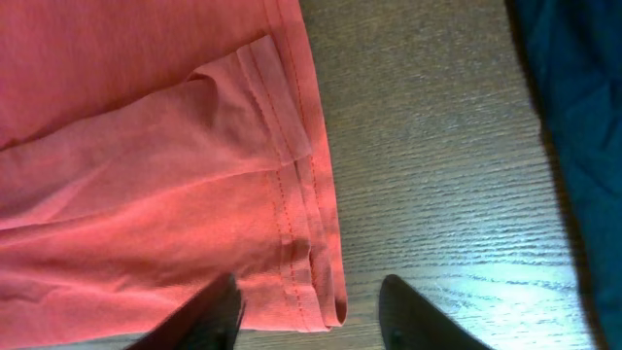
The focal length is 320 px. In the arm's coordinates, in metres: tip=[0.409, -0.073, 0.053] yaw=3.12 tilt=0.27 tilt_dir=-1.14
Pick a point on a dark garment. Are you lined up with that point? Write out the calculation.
Dark garment: at (570, 29)
Spot straight below the gripper: (323, 225)
Offset right in the picture: about 0.089 m
Offset up in the picture: about 0.083 m
Picture right, in the arm's axes = (cos(yaw), sin(yaw)) = (cos(3.12), sin(3.12)) = (-1.000, 0.022)
Picture up, in the arm's axes = (-sin(yaw), cos(yaw)) = (-0.022, -1.000)
Move = offset right * picture right + offset up * picture up = 0.089 * (-1.000, 0.022) + 0.083 * (-0.022, -1.000) = (-0.091, -0.081) m
Target = tip + move = (0.409, -0.073) + (-0.091, -0.081) = (0.318, -0.154) m
Length of the move = sqrt((-0.091)^2 + (-0.081)^2) = 0.122 m
Lined up (within 0.02 m)? 0.122 >= 0.02, so no
